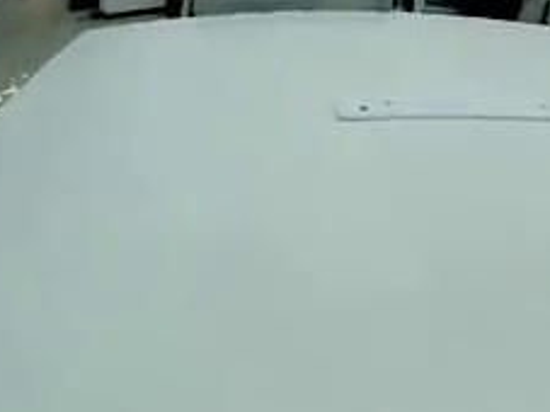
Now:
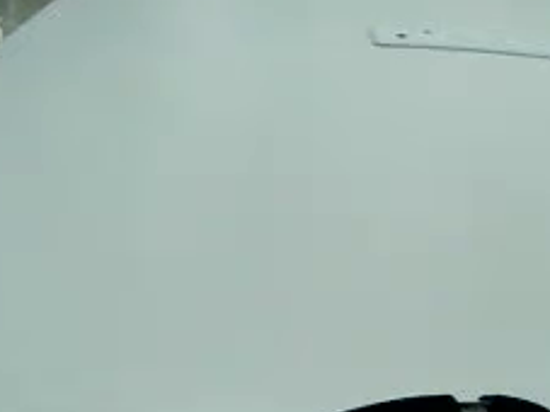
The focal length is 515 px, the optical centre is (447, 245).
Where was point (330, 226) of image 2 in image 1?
[317, 297]
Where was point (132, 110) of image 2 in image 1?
[127, 193]
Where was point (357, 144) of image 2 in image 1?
[333, 219]
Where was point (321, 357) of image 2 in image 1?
[320, 409]
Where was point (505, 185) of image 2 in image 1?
[465, 248]
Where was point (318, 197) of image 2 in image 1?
[304, 271]
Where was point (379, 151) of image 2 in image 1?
[353, 225]
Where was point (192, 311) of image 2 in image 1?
[208, 377]
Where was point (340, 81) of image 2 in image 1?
[313, 157]
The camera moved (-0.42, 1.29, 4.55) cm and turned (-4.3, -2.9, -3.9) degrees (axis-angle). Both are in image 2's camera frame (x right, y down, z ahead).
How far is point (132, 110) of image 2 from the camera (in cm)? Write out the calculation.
In image 1: (127, 193)
Lens distortion: too large to triangulate
Depth ≈ 31.0 cm
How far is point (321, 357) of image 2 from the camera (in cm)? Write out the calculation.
In image 1: (320, 409)
Lens distortion: too large to triangulate
Depth ≈ 19.1 cm
